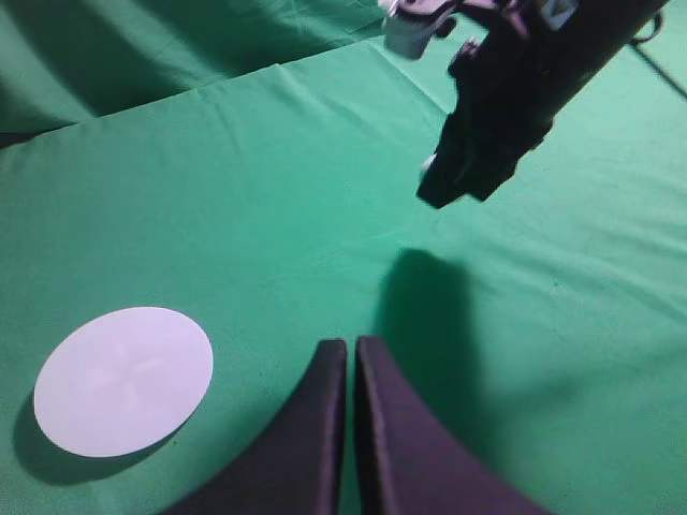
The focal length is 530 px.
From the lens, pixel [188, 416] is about 29.8 centimeters away.
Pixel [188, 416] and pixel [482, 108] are 23.2 centimeters apart.
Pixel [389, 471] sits 6.9 centimeters from the camera.
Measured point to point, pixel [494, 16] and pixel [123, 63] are 37.0 centimeters apart.
